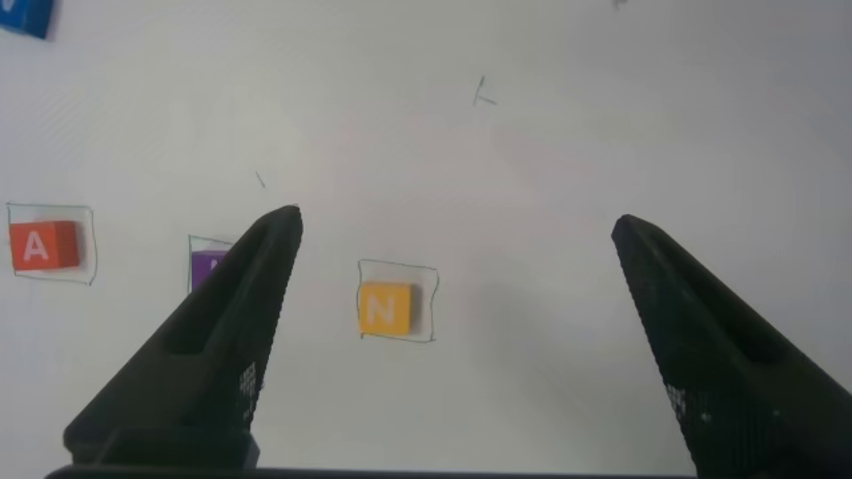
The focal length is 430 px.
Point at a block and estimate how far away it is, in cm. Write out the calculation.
Position in the image: (45, 250)
Opposite edges: (43, 223), (46, 269)
Apparent span = √((46 - 43)² + (269 - 223)²) = 46 px
Real span ≈ 2.9 cm
Distance from the camera = focal length × real span / apparent span = 430 × 2.9 / 46 = 27.1 cm
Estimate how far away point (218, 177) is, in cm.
27.1
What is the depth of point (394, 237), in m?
0.270
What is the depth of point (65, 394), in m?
0.283
